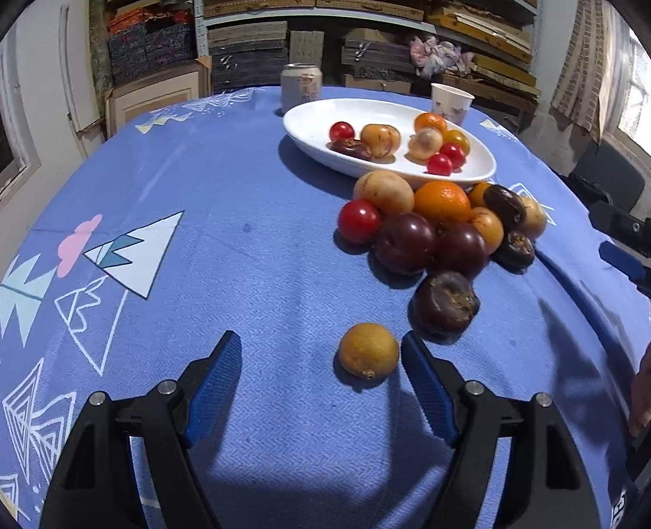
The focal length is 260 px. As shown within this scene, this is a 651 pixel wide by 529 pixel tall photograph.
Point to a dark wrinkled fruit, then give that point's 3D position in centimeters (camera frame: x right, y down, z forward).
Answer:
(445, 303), at (6.6, 2.1, 13.2)

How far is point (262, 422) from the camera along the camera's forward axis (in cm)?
10.5

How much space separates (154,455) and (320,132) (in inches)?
13.36

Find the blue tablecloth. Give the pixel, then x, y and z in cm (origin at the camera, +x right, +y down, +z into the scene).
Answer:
[238, 264], at (-5.8, 0.0, 16.8)

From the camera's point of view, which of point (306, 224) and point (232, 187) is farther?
point (232, 187)

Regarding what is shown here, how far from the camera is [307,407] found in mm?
111

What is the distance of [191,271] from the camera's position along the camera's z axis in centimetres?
16.2

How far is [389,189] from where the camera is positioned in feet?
0.537

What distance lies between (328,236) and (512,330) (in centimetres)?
14.9

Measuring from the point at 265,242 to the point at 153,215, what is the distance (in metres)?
0.120

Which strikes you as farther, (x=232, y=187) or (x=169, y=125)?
(x=169, y=125)

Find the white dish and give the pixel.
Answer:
(306, 130)

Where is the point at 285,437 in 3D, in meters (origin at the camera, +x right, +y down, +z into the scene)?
(-0.018, 0.079, 0.101)

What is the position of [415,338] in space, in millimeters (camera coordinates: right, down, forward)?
(38, 31, 103)

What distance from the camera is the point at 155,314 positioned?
13.8 cm

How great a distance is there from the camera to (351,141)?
0.773ft

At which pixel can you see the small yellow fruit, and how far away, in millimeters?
(368, 350), 103 millimeters

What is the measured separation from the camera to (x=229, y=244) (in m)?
0.180

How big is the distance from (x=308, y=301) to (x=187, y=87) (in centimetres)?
132.9

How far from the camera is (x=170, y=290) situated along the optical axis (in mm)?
151

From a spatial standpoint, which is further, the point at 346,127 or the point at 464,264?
the point at 346,127
